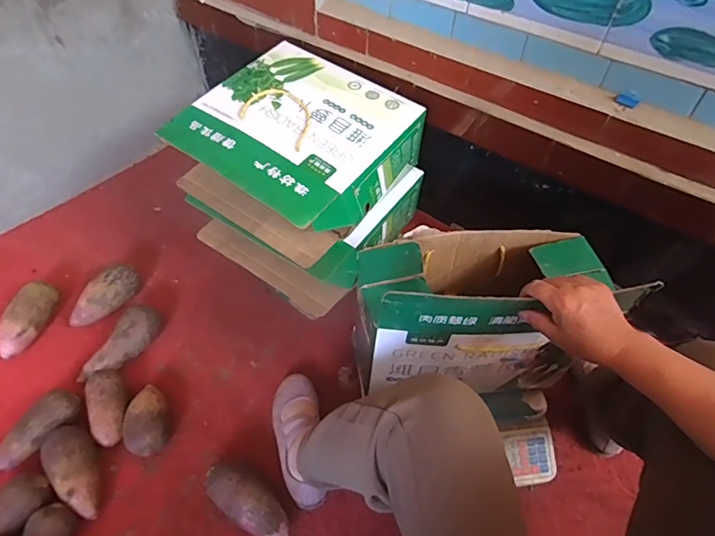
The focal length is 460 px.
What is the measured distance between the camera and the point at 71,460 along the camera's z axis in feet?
2.475

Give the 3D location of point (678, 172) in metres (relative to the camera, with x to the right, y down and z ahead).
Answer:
(0.516, -0.154, 0.743)

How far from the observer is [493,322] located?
1.893ft

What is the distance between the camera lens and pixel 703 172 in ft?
2.372

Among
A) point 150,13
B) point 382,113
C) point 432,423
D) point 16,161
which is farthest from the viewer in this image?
point 150,13

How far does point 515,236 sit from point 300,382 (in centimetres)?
47.4

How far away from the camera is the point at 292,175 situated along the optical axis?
753 mm

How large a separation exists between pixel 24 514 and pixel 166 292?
0.480 metres

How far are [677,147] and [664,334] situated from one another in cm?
40.4

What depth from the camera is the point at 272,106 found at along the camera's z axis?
82.8 cm

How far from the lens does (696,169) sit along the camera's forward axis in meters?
0.726

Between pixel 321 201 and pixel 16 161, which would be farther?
pixel 16 161

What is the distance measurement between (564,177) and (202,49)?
1.038m

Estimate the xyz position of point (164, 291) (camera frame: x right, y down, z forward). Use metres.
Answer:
(-0.441, 0.054, 1.056)

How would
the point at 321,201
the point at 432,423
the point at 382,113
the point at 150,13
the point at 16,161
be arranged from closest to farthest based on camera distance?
the point at 432,423
the point at 321,201
the point at 382,113
the point at 16,161
the point at 150,13

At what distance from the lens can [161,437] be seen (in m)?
0.802

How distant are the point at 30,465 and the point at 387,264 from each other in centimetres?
66.7

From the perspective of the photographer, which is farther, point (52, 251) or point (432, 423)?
point (52, 251)

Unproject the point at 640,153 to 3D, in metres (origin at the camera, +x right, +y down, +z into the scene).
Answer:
(0.467, -0.190, 0.763)

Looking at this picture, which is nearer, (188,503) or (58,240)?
(188,503)

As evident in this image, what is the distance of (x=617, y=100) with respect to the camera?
76.7cm

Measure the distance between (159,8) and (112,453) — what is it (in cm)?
104.2

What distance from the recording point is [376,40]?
0.938 m
